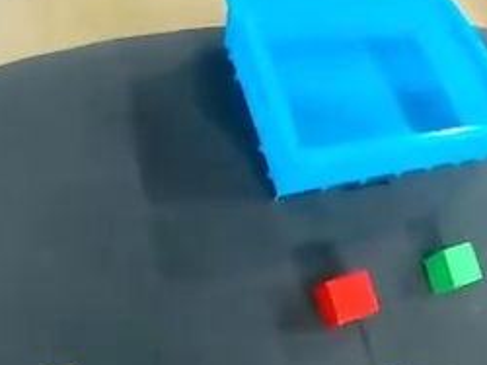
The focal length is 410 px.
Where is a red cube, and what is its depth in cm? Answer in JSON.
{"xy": [345, 297], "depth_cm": 25.2}
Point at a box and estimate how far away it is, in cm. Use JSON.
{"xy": [386, 161], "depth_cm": 27.4}
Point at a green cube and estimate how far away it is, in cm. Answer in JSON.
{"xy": [454, 264], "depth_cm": 26.5}
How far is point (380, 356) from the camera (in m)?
0.27
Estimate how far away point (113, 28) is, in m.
1.24
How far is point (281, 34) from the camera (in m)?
0.33
